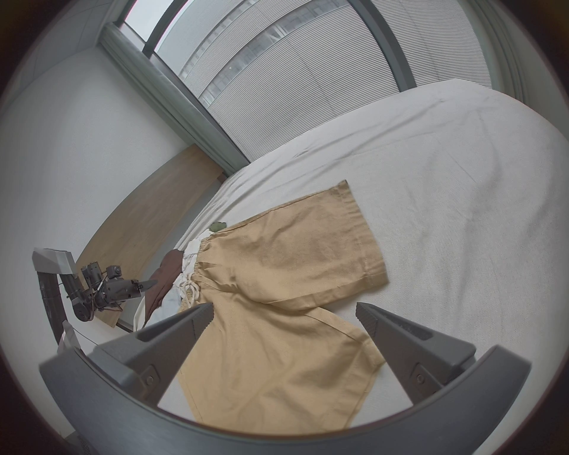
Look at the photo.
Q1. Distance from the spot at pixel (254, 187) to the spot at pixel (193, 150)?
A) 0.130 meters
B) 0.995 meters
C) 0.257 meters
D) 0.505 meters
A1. B)

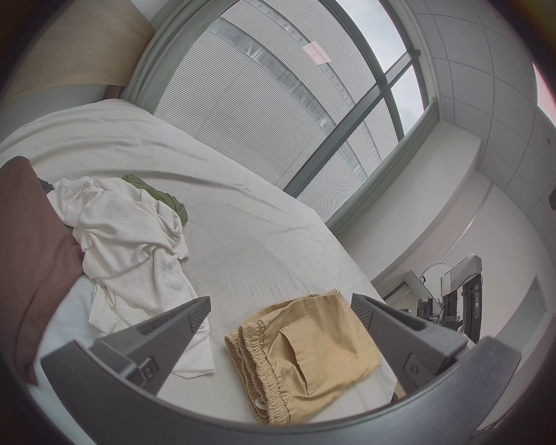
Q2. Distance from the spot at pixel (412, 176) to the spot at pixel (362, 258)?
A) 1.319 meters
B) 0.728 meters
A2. A)

